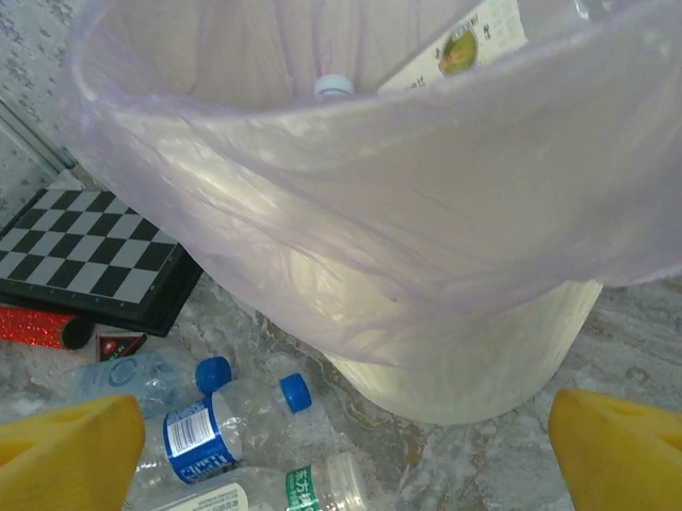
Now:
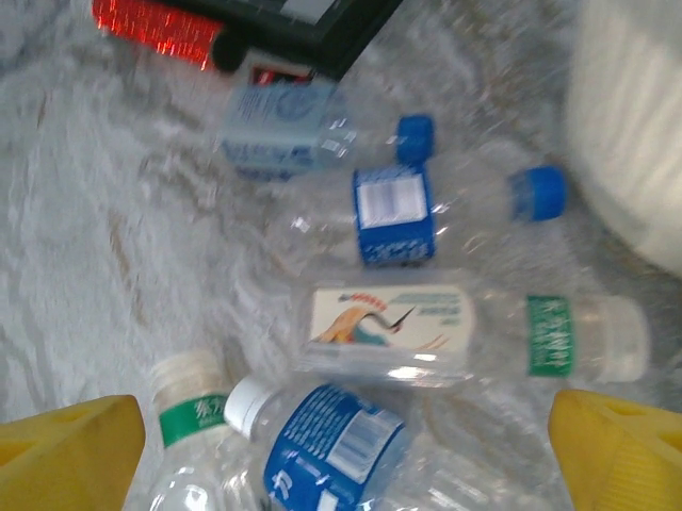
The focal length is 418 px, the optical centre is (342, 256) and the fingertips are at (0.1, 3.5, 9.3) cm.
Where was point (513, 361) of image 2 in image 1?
out of view
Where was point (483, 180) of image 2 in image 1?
[255, 395]
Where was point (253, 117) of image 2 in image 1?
[91, 389]
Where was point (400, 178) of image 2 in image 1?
[195, 412]
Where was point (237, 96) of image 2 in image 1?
[80, 374]
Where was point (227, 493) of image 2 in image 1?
out of view
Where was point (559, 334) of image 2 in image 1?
[305, 495]
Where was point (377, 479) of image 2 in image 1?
out of view
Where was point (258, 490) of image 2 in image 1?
out of view
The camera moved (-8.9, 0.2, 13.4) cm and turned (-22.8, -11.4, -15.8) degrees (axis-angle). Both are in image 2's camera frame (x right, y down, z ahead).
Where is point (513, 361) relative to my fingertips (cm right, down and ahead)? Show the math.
In image 1: out of view, so can't triangulate
Depth ≈ 19.1 cm
Right of the camera = (x - centre x) · depth / focal length = (513 - 342) · 19.1 / 418 = 7.8 cm
Down from the camera = (y - centre y) · depth / focal length = (361 - 256) · 19.1 / 418 = 4.8 cm
From the fingertips = (right, down, depth) - fingertips = (7.8, 4.8, 19.1) - (0.1, 3.5, 9.3) = (7.7, 1.3, 9.8) cm
Between the fingers? no
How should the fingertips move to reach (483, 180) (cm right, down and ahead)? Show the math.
In image 1: (255, 395)
Lens distortion: small
With the camera's turn undone = (255, 395) rotated by (22.8, 11.4, 15.8) degrees = (331, 208)
Shift in x = 331 - 483 = -152 px
Pixels from centre = 331 - 342 = -11 px
Depth = (focal length · move right - pixels from centre · move ahead) / shift = (418 · (-8.9) - (-11) · 13.4) / (-152) = (-3720.2 - (-147.4)) / (-152) = -3572.8 / (-152) = 23.5 cm
Right of the camera = (x - centre x) · depth / focal length = (483 - 342) · 23.5 / 418 = 7.9 cm
Down from the camera = (y - centre y) · depth / focal length = (180 - 256) · 23.5 / 418 = -4.3 cm
From the fingertips = (right, down, depth) - fingertips = (7.9, -4.3, 23.5) - (0.1, 3.5, 9.3) = (7.8, -7.8, 14.2) cm
Between the fingers? no
